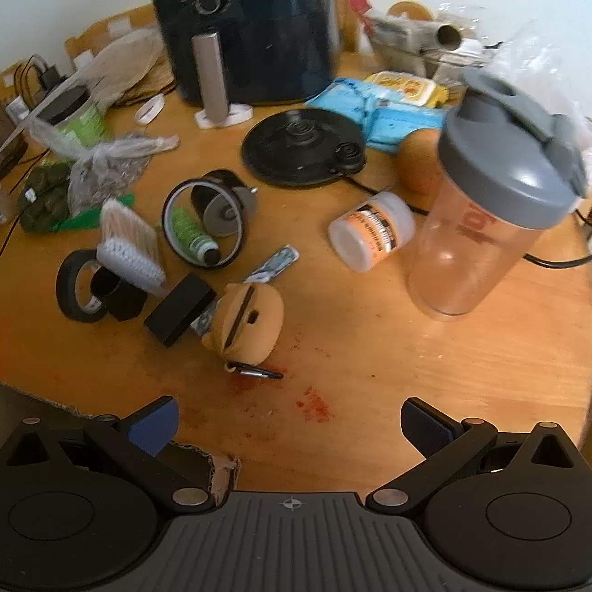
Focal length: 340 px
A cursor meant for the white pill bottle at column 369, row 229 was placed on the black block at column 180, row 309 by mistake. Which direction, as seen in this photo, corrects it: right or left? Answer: right
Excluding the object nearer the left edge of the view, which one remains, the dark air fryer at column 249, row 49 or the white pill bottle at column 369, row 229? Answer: the white pill bottle
